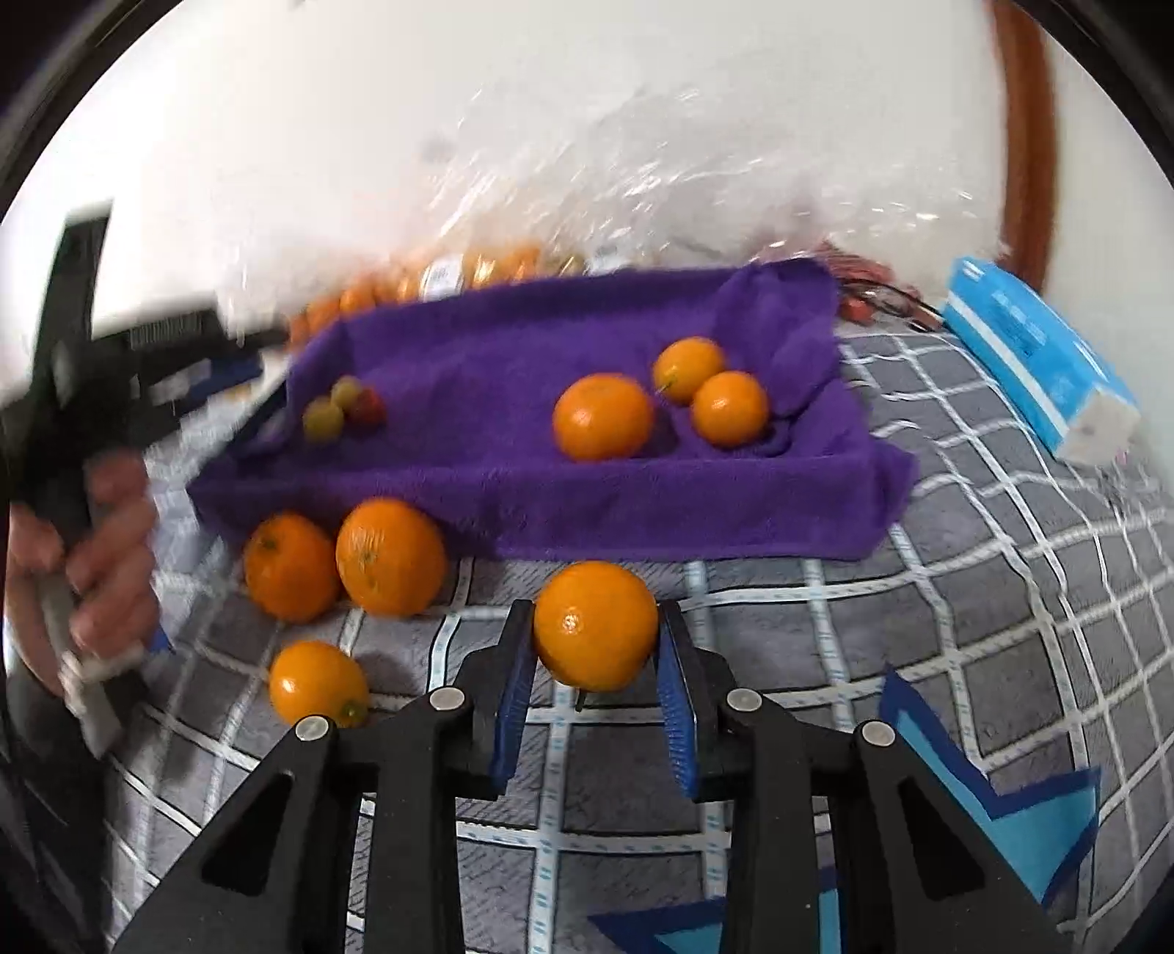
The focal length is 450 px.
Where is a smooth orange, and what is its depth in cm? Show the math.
Position in the image: (596, 610)
Endpoints: (589, 690), (601, 562)
Apparent size = sqrt((601 - 589)**2 + (690 - 562)**2) = 129 px
Real size ~ 3.2 cm
Depth = focal length * real size / apparent size = 450 * 3.2 / 129 = 11.2 cm
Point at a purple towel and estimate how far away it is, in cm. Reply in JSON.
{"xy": [470, 372], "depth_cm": 27.0}
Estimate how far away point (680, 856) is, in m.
0.088
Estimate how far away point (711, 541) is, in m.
0.151
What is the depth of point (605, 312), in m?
0.294
